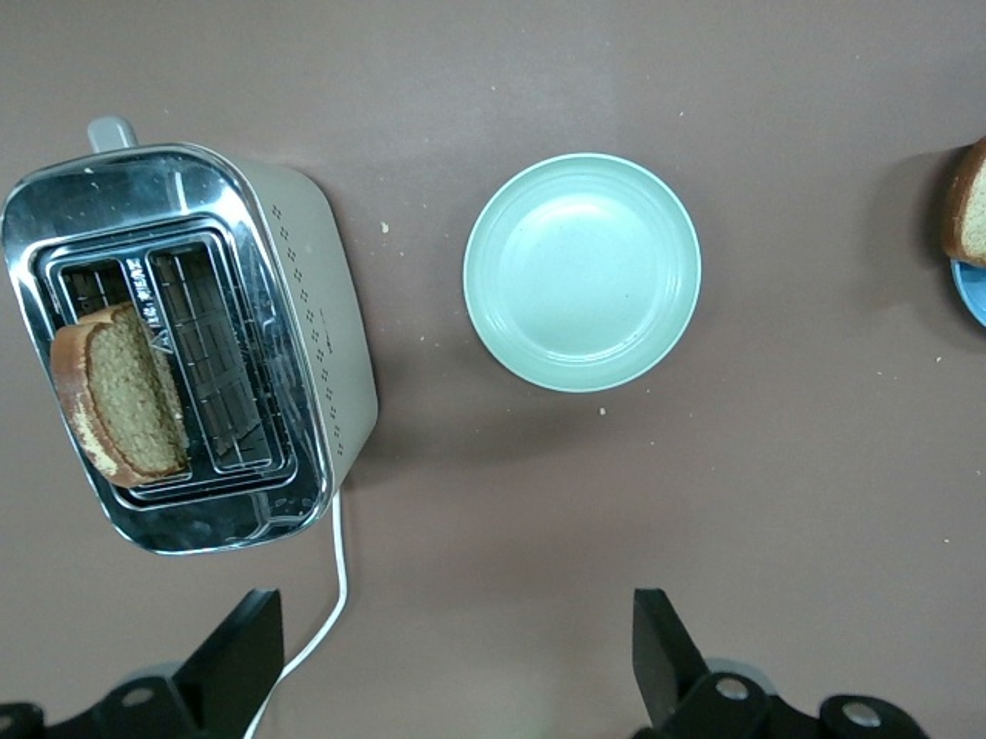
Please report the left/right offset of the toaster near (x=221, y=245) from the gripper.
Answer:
left by 0.147 meters
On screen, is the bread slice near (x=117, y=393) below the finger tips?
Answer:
no
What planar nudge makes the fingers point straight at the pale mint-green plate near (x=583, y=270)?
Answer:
right by 0.083 meters and up by 0.123 meters
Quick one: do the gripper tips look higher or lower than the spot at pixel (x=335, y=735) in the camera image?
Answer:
higher
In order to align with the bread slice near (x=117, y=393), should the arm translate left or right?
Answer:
left
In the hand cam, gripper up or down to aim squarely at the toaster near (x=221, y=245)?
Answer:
up
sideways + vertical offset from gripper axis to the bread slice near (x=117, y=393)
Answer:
left by 0.207 meters and up by 0.037 meters
